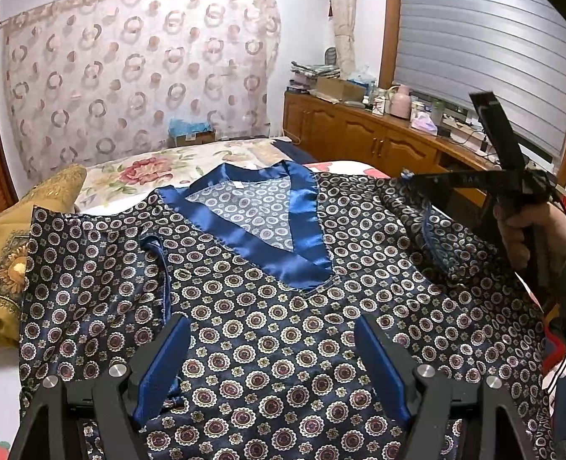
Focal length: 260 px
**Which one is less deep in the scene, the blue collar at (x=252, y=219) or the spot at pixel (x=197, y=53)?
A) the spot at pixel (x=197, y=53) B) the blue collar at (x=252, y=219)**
B

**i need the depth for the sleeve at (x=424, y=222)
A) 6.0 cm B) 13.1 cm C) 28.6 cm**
C

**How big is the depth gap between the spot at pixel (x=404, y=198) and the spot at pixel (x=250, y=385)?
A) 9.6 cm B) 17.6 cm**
B

